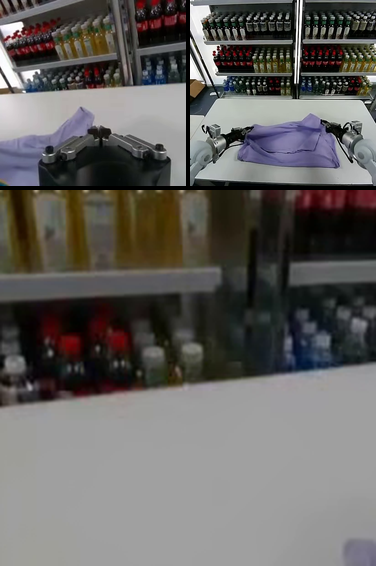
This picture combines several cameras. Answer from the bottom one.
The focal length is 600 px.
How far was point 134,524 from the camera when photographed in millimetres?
388

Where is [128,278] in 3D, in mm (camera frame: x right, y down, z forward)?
(-85, -153, 1016)

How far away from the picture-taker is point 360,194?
42.99 inches

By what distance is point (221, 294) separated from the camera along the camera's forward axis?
1.061 metres

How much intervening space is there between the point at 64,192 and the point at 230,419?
596 mm

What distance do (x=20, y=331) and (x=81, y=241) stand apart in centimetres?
25.2

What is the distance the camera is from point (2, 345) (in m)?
1.097

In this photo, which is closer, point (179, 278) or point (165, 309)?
point (179, 278)

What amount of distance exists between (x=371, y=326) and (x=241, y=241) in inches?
16.60

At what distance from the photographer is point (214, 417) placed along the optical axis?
50.1 cm

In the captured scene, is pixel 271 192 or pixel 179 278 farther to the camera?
pixel 179 278

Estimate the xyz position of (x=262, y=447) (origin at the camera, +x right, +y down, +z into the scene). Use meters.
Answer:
(0.057, 0.054, 0.464)

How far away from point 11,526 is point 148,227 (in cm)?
71.4

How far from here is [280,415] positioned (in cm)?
50.4

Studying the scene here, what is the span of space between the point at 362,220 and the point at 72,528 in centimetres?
91.6

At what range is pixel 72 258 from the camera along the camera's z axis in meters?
1.008

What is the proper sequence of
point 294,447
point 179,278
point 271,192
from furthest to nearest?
point 179,278 → point 271,192 → point 294,447

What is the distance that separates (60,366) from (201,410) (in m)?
0.586

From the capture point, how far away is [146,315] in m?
1.262

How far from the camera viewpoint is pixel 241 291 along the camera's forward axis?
39.28 inches

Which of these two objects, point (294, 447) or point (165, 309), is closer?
point (294, 447)

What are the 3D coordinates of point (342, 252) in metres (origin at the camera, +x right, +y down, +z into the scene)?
(0.293, -0.237, 1.137)

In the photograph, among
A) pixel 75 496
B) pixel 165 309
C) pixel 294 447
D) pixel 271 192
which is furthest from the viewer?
pixel 165 309
